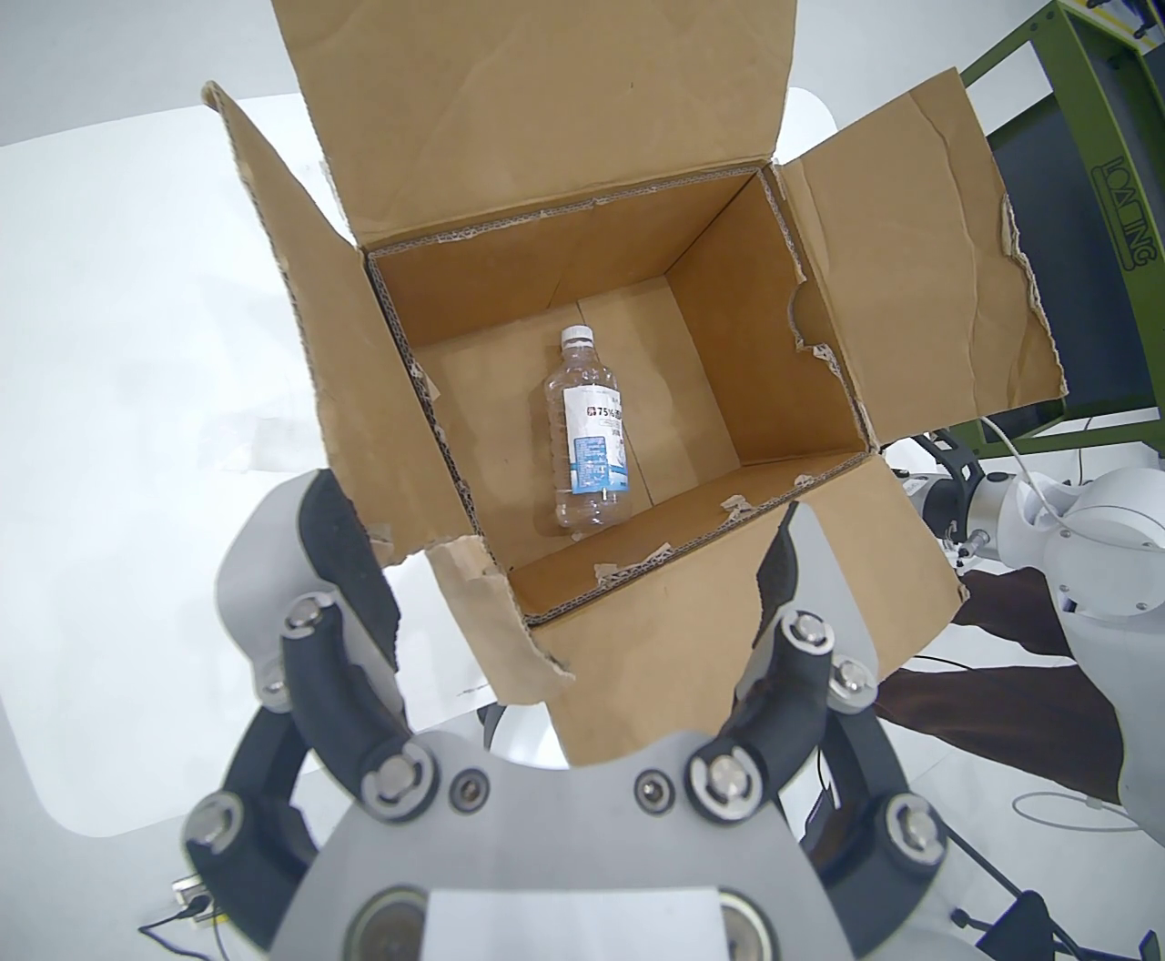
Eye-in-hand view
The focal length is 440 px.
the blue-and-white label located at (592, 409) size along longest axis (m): 0.090
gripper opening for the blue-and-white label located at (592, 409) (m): 0.047
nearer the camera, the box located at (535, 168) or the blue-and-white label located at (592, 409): box
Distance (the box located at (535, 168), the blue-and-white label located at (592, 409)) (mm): 175
